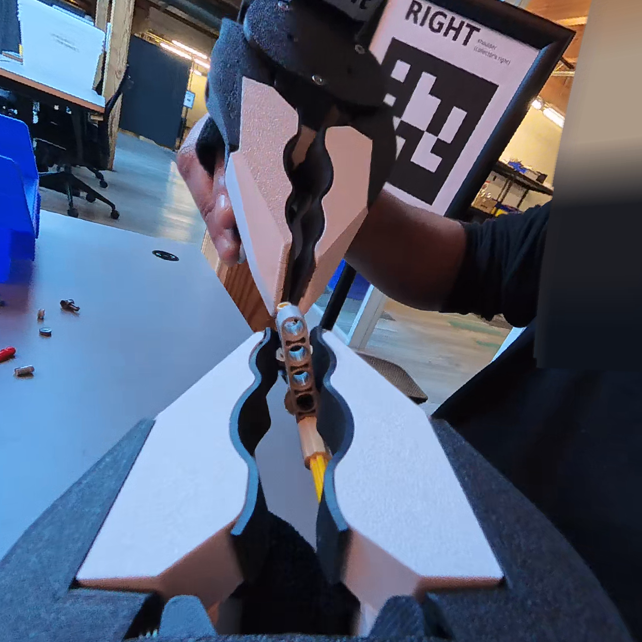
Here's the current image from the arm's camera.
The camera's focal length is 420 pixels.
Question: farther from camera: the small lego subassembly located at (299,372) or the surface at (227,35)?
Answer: the surface at (227,35)

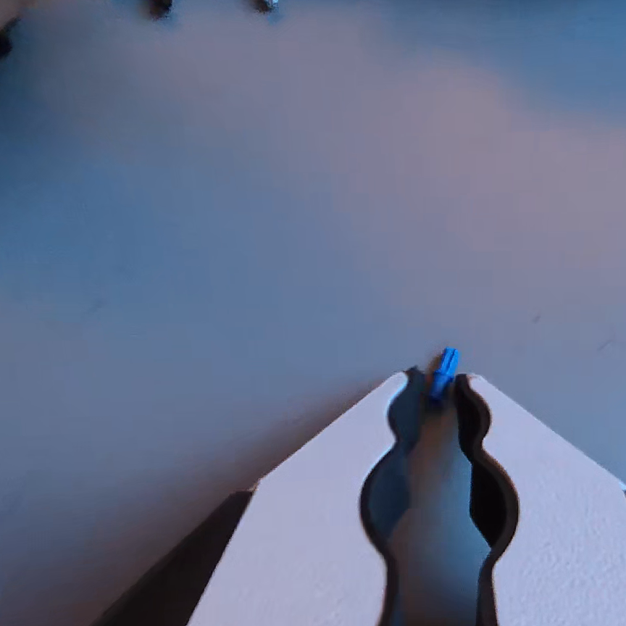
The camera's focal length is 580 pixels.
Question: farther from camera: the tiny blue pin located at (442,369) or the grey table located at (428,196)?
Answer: the grey table

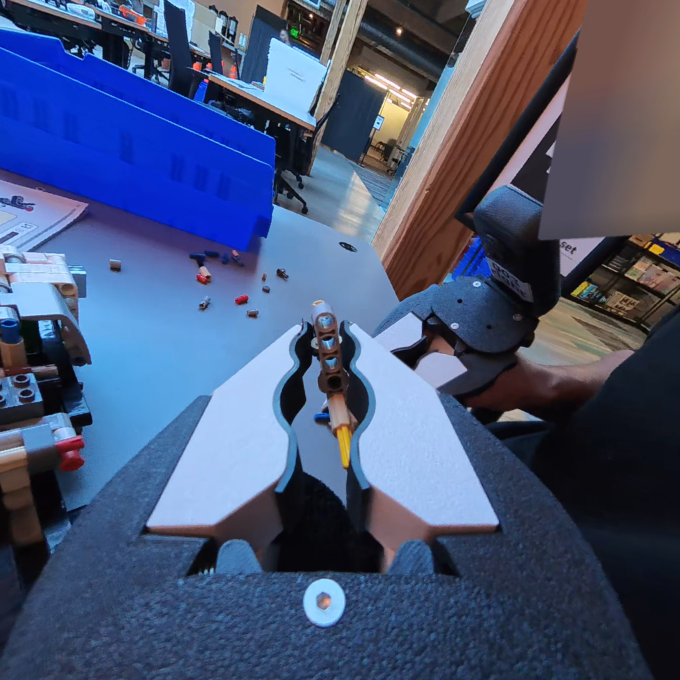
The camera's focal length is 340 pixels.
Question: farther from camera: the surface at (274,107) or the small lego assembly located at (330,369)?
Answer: the surface at (274,107)

